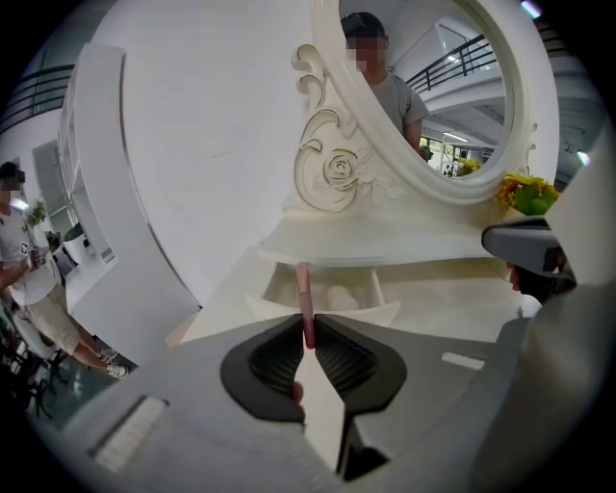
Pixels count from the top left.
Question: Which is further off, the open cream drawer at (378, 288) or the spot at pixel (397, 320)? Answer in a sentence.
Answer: Looking at the open cream drawer at (378, 288) and the spot at pixel (397, 320), the one further back is the spot at pixel (397, 320).

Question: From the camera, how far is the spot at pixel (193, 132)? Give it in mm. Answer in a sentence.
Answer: In this image, the depth of the spot at pixel (193, 132) is roughly 295 mm.

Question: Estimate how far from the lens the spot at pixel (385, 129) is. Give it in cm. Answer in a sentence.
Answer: Looking through the camera, the spot at pixel (385, 129) is about 18 cm away.

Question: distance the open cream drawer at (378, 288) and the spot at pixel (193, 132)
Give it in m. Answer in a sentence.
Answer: The 3D distance between the open cream drawer at (378, 288) and the spot at pixel (193, 132) comes to 0.58 m.

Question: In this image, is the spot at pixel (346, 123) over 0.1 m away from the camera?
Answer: Yep.

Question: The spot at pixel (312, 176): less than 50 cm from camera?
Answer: Yep.

